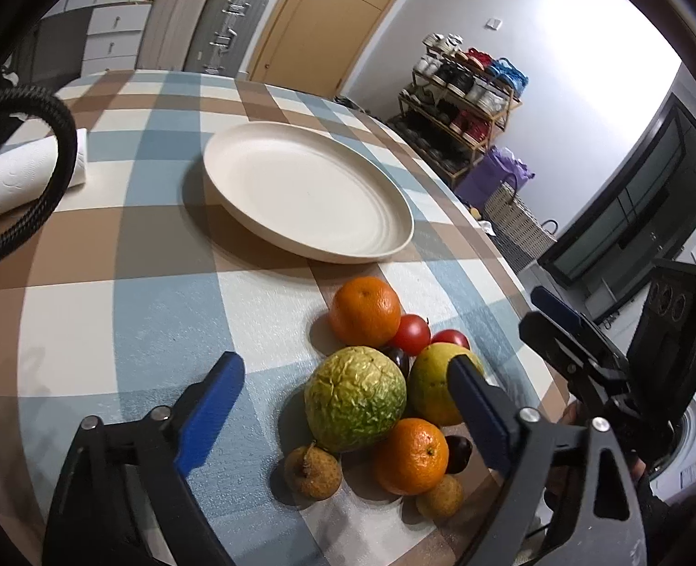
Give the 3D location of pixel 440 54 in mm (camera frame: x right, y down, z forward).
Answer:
(614, -1500, 1316)

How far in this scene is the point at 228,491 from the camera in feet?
0.293

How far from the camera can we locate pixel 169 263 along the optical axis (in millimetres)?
143

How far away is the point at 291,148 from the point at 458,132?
60.18 inches

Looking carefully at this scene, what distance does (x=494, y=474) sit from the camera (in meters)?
0.152

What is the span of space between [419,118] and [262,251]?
193.4 cm

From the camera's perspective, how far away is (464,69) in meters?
1.244

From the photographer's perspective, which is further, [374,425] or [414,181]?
[414,181]

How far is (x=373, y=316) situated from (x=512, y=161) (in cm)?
152.1

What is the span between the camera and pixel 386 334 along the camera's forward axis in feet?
0.498

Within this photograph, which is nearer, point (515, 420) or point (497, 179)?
point (515, 420)

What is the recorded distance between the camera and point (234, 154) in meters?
0.224

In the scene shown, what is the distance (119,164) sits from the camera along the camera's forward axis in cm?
16.1

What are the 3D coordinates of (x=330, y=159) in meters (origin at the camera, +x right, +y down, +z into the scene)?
(-0.020, -0.142, 0.302)

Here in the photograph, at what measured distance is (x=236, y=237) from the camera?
18.1 centimetres

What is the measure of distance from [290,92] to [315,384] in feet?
1.838

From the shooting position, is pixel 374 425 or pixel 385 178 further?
pixel 385 178

